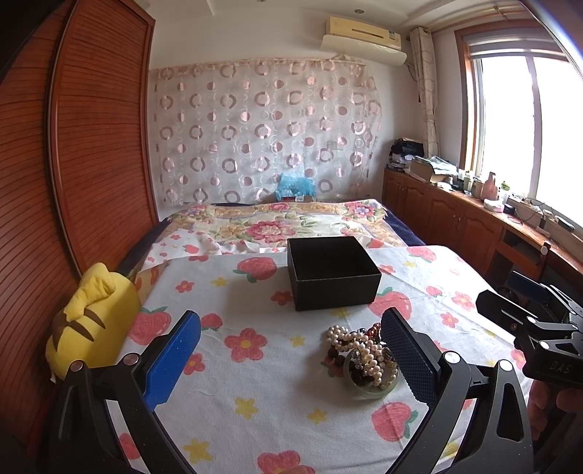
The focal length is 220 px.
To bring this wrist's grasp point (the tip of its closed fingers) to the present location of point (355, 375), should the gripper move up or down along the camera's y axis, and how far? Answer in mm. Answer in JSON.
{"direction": "down", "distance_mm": 105}

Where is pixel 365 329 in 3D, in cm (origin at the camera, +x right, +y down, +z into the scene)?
(9.8, 10.8, 27.2)

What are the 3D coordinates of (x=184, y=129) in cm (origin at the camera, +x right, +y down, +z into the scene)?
(-102.3, -113.5, 175.7)

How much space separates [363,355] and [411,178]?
2.003 metres

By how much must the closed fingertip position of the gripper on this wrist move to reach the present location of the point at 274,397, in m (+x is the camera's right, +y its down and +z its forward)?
(-0.018, 0.126, 0.073)

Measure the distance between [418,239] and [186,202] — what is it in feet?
6.869

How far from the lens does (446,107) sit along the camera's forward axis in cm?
146.9

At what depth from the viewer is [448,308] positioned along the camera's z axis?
1.015 ft

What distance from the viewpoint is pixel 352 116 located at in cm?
188.6

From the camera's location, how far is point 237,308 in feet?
1.072

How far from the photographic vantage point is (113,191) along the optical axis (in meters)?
0.766

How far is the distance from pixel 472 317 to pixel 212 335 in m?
0.421

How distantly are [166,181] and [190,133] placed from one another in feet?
1.770

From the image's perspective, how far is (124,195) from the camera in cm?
86.3

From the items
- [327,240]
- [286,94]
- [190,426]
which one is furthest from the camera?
[286,94]

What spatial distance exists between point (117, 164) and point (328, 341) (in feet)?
3.693

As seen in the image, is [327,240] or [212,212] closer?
[327,240]

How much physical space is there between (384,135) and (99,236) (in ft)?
8.199

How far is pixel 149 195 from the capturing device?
112.3 centimetres

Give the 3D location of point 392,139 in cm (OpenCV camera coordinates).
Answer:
(109.2, -116.8, 204.1)

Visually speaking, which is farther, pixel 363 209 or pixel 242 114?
pixel 242 114

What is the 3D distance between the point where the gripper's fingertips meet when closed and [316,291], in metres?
0.183

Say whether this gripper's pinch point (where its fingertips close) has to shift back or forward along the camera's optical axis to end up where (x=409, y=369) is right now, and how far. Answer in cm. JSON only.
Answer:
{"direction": "back", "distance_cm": 5.7}

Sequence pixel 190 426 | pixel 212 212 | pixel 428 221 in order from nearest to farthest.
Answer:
pixel 190 426 < pixel 212 212 < pixel 428 221

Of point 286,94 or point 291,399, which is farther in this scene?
point 286,94

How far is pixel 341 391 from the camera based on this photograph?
209 millimetres

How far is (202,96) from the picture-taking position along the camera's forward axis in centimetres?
163.4
